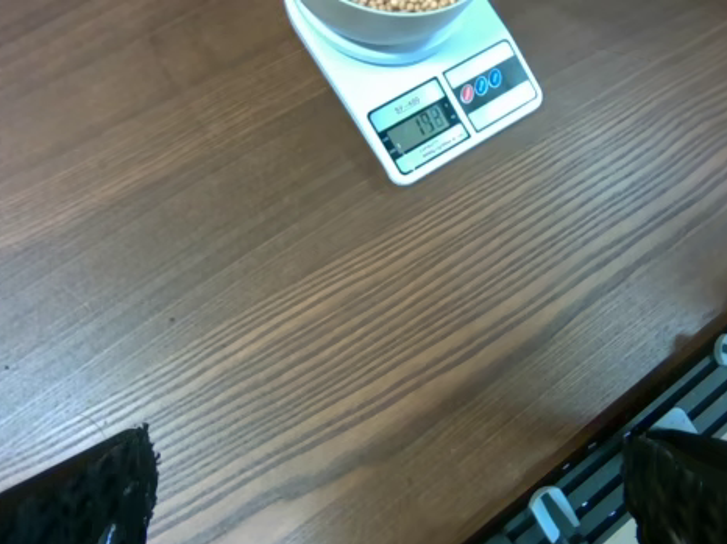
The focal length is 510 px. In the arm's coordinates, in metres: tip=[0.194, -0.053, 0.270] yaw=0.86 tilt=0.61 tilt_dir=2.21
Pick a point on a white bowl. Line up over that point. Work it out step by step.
White bowl: at (372, 25)
Where the gripper would land: (342, 379)
Gap right in the picture ≈ 0.011 m
Gap up in the picture ≈ 0.227 m
Picture right, in the arm's axes = (cos(yaw), sin(yaw)) = (cos(0.86), sin(0.86)) = (0.652, 0.758)
Picture up, in the arm's axes = (-sin(yaw), cos(yaw)) = (-0.758, 0.652)
Move = gap right × picture right + gap up × picture up = 0.011 × (0.652, 0.758) + 0.227 × (-0.758, 0.652) = (-0.165, 0.156) m
Target = tip + move = (0.194, -0.053) + (-0.165, 0.156) = (0.029, 0.103) m
Length of the move = √((-0.165)² + 0.156²) = 0.227 m
Lined up already (within 0.02 m)? 0.227 ≥ 0.02, so no
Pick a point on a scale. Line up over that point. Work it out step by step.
Scale: at (434, 94)
Where the gripper would land: (342, 379)
Gap right in the picture ≈ 0.066 m
Gap up in the picture ≈ 0.221 m
Picture right, in the arm's axes = (cos(yaw), sin(yaw)) = (cos(0.86), sin(0.86)) = (0.652, 0.758)
Picture up, in the arm's axes = (-sin(yaw), cos(yaw)) = (-0.758, 0.652)
Move = gap right × picture right + gap up × picture up = 0.066 × (0.652, 0.758) + 0.221 × (-0.758, 0.652) = (-0.124, 0.194) m
Target = tip + move = (0.194, -0.053) + (-0.124, 0.194) = (0.070, 0.141) m
Length of the move = √((-0.124)² + 0.194²) = 0.230 m
Lined up already (within 0.02 m)? 0.230 ≥ 0.02, so no
